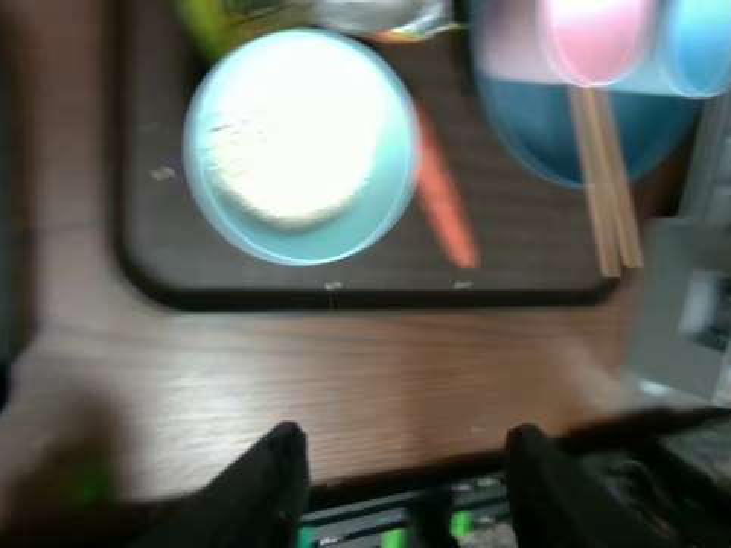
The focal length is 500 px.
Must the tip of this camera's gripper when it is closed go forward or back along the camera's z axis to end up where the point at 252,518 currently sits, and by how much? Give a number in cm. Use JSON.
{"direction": "back", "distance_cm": 2.6}

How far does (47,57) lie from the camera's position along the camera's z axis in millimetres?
253

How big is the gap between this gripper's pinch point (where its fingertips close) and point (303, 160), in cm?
23.0

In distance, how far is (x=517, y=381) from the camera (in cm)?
42.4

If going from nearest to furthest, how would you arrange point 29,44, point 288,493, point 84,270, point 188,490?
point 288,493
point 29,44
point 84,270
point 188,490

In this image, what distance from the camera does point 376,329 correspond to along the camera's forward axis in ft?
1.178

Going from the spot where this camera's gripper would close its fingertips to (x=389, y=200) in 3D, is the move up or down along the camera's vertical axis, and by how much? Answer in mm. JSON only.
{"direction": "up", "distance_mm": 78}

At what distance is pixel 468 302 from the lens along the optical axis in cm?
37.9

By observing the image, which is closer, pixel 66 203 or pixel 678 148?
pixel 66 203

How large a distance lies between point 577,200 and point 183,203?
0.299m

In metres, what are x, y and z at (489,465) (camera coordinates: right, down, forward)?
(0.112, 0.172, 0.435)

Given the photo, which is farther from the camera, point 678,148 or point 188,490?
point 678,148

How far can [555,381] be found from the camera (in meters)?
0.442

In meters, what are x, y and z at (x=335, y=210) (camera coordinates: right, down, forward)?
(-0.018, -0.039, 0.307)

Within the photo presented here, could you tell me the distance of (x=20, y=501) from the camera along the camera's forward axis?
302mm

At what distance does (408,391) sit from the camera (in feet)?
1.260

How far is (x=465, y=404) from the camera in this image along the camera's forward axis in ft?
1.340

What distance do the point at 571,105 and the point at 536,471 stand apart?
0.344 m

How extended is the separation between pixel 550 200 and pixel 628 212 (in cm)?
8.8

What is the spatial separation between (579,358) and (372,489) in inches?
8.72

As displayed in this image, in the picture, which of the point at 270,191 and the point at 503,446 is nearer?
the point at 270,191

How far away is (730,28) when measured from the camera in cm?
30.1

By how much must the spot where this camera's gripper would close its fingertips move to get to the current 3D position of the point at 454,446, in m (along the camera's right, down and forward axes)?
(0.070, 0.114, 0.321)

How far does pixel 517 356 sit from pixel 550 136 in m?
0.184

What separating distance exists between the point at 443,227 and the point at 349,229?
7.2cm

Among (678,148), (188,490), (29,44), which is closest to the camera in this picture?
(29,44)

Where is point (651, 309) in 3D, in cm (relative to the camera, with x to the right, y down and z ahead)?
(26.4, 3.3, 43.5)
